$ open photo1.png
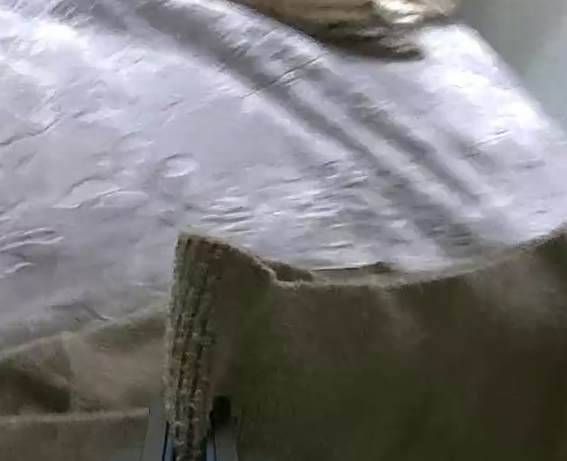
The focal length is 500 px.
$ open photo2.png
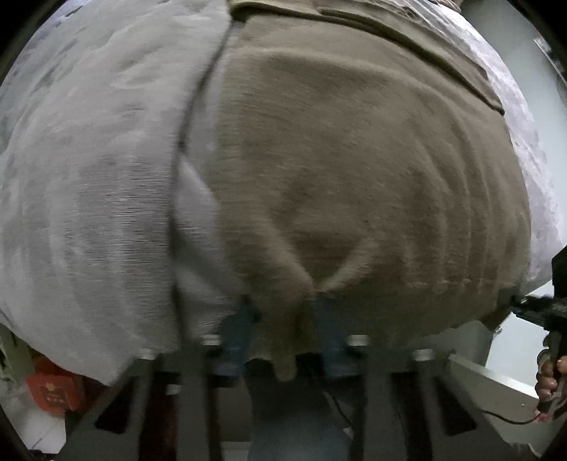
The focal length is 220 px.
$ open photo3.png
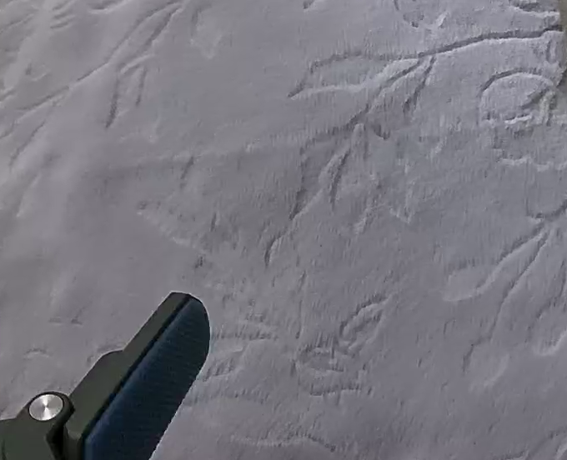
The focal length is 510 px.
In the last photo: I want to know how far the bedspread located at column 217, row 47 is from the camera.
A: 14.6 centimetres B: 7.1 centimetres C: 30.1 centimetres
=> A
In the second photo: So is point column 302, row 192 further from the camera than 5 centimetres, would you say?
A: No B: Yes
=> B
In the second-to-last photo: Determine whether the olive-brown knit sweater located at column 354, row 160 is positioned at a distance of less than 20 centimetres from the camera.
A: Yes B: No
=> A
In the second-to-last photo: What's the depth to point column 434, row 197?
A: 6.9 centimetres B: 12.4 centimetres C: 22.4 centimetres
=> B
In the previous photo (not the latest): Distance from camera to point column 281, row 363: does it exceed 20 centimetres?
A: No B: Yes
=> A
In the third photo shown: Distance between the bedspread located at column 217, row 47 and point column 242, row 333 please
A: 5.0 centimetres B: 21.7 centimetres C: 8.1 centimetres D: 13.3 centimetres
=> C
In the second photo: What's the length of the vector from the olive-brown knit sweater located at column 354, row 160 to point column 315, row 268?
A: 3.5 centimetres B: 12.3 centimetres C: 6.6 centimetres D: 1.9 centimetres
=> C
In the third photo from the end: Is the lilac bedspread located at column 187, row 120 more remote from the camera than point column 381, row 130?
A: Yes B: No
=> B
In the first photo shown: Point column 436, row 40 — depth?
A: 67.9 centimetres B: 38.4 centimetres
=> A
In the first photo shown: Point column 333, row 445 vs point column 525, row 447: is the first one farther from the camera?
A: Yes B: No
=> B
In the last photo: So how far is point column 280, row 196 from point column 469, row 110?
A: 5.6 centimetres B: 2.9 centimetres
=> A
